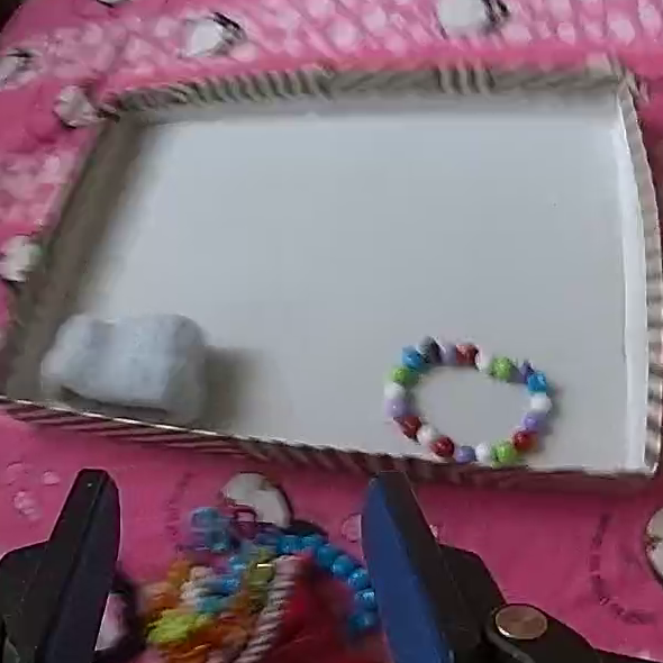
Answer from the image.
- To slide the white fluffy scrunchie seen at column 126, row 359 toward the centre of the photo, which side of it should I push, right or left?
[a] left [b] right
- a
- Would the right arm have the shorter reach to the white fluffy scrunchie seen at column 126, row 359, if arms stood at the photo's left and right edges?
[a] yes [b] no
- b
